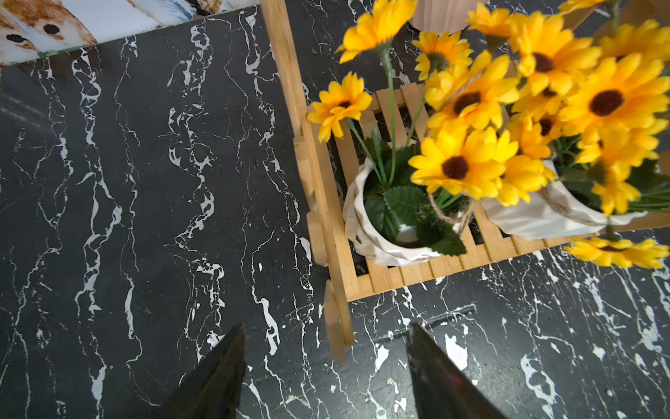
**Question:** Which is farther out, pixel x=577, y=55 or pixel x=342, y=388? Reply in plain English.
**Answer:** I think pixel x=342, y=388.

**Question:** Would pixel x=267, y=375 be more than 10 centimetres from the camera in this shot? (Y/N)
**Answer:** Y

**Question:** Let me know the depth of pixel x=58, y=144. Round it. Reply in plain English.
**Answer:** I'd say 29 centimetres.

**Question:** Tell me the distance between the camera and pixel x=481, y=22. Round it. Reply in plain English.
**Answer:** Roughly 11 centimetres.

**Question:** What's the distance from my viewpoint to pixel x=513, y=391? Round it. Reply in plain English.
**Answer:** Maybe 23 centimetres.

**Question:** What distance separates pixel x=123, y=289 from the camera? Round it. Reply in plain English.
**Answer:** Somewhere near 25 centimetres.

**Question:** If you measured straight from pixel x=58, y=144 to pixel x=481, y=22 with a ruler, what would you get? Round it. Reply in plain English.
**Answer:** About 45 centimetres apart.

